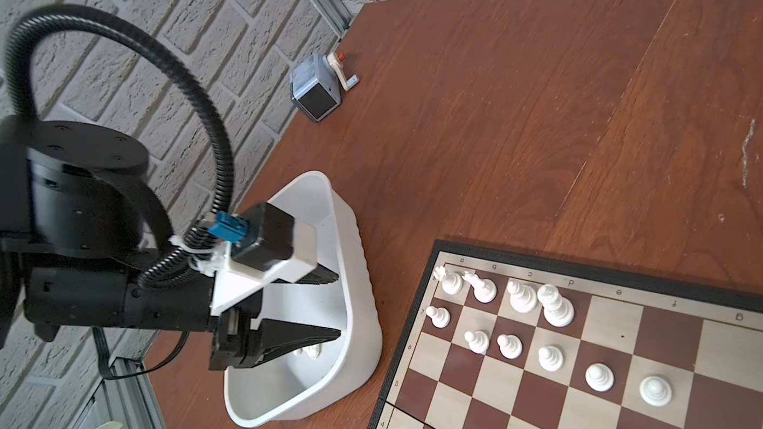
Could you tell me the width of the small grey sharpener (mm)?

76 mm

Which is the more distant of the small grey sharpener and the white pawn at (559, 312)?

the small grey sharpener

